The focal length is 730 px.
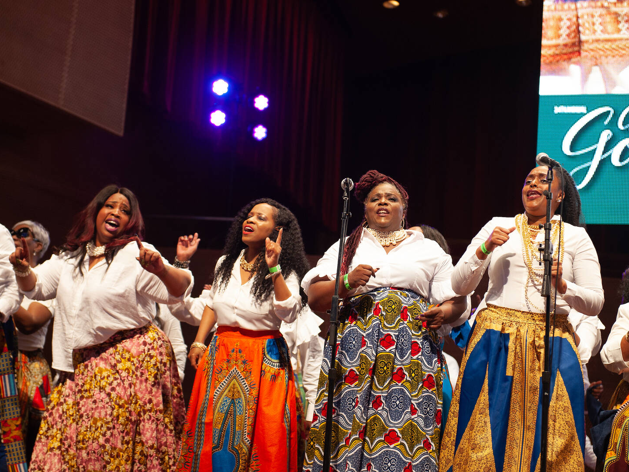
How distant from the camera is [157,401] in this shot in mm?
4008

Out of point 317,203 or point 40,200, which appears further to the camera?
point 317,203

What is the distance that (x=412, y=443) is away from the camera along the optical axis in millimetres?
3457

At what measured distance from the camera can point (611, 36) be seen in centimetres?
721

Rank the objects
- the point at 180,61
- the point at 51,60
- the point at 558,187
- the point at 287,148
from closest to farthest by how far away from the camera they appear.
the point at 558,187
the point at 51,60
the point at 180,61
the point at 287,148

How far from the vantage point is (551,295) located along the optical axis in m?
3.24

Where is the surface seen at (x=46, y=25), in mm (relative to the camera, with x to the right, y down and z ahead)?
(-2381, -1872, 6625)

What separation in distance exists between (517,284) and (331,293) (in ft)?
3.07

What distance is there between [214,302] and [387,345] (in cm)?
108

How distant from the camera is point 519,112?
1099cm

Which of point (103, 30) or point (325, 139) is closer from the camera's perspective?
point (103, 30)

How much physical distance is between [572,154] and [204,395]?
4.72 metres

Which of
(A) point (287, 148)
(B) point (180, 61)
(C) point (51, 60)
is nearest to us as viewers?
(C) point (51, 60)

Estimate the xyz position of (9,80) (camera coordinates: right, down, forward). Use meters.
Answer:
(-2.56, -1.31, 6.26)

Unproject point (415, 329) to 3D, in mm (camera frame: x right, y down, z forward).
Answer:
(505, 470, 3645)

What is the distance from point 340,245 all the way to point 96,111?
14.4 feet

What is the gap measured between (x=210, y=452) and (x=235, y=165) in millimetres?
7380

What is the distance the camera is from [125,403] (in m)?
3.93

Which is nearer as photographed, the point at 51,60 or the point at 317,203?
the point at 51,60

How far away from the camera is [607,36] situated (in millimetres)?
7239

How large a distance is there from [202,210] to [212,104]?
194cm

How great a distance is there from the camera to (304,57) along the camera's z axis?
33.5 feet

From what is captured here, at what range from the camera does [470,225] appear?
36.3 ft
